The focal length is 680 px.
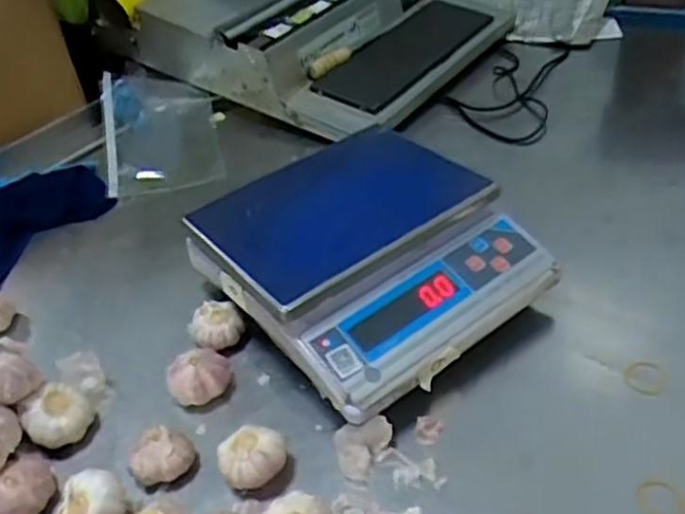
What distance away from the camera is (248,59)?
1.051 m

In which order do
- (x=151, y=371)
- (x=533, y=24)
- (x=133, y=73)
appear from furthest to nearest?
(x=533, y=24) > (x=133, y=73) > (x=151, y=371)

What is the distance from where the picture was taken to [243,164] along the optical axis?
1022mm

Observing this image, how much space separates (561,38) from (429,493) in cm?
108.6

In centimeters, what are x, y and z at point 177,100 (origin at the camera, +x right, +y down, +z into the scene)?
(-28.5, -27.2, 120.0)

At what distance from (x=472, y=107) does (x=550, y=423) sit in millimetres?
673

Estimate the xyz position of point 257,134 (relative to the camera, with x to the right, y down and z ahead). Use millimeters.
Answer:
(-143, -206, 1155)

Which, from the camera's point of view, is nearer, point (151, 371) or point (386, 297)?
point (386, 297)

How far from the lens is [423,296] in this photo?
0.685 meters

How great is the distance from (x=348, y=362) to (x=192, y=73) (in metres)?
0.724

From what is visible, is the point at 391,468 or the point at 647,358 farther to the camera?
the point at 647,358

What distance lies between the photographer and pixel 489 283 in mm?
694

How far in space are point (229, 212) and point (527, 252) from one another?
329 mm

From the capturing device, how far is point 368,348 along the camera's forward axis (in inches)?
26.23

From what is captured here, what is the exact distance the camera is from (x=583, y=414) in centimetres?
63.2

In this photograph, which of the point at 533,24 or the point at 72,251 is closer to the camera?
the point at 72,251

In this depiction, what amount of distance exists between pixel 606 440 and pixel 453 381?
0.149 metres

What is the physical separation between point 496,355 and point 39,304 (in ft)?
1.786

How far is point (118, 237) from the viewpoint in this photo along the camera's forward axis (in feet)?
3.114

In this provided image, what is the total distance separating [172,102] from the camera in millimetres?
1199

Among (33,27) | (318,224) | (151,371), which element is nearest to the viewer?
(151,371)

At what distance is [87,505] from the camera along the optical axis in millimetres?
573

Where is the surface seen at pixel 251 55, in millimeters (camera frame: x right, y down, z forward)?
(-137, -304, 1041)
